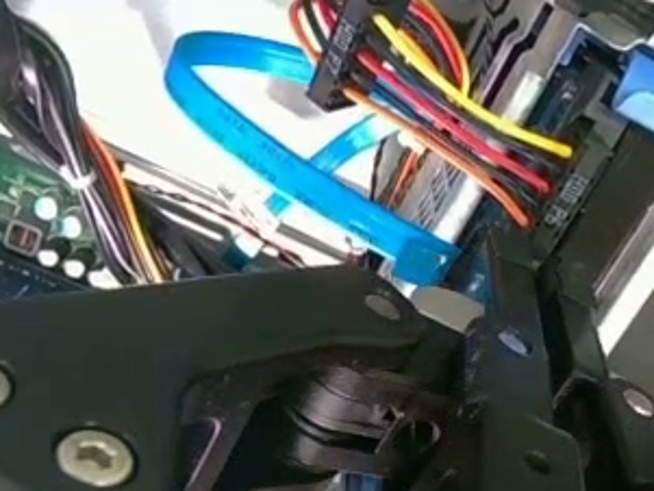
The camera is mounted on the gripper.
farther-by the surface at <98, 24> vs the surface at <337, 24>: 6 inches
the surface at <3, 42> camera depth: 8 inches
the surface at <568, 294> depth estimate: 6 inches
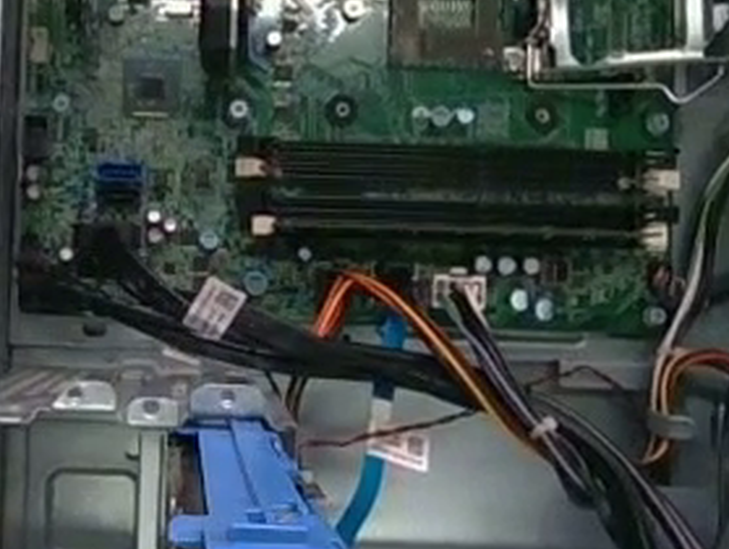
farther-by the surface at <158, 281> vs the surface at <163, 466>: 3 inches
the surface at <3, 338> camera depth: 14 inches
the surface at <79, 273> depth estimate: 14 inches
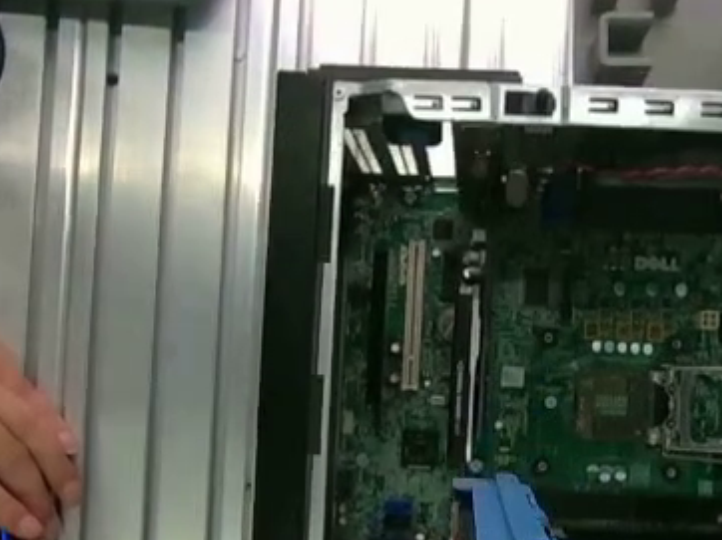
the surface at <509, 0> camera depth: 20 inches
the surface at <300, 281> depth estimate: 12 inches
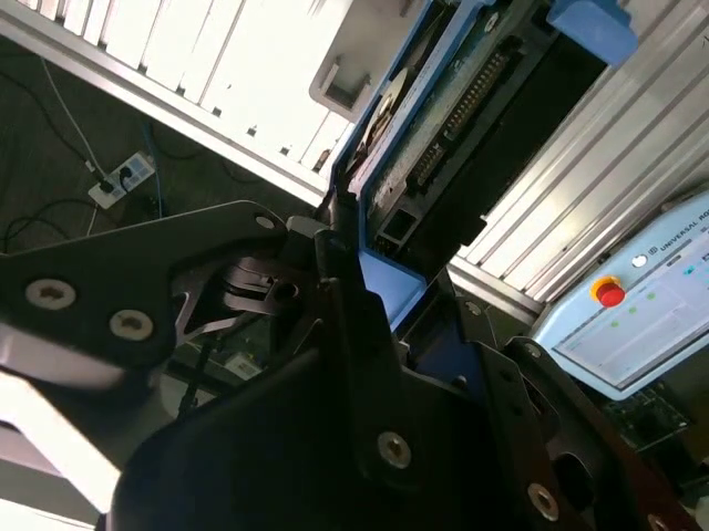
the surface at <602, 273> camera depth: 21 inches
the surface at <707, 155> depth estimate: 19 inches
